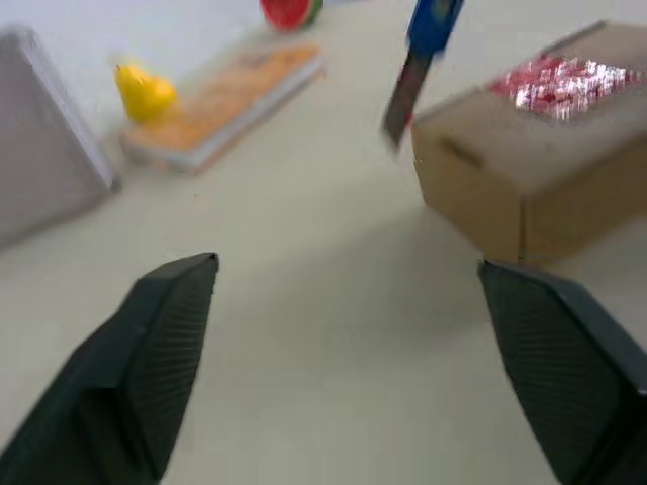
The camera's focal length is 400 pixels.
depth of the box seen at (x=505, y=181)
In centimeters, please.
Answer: 16.1cm
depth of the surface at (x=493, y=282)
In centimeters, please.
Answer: 9.6cm
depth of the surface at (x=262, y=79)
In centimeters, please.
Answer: 44.4cm
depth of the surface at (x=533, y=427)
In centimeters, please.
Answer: 7.8cm
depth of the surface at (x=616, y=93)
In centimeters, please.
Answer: 18.0cm
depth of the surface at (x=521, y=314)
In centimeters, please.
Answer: 8.1cm
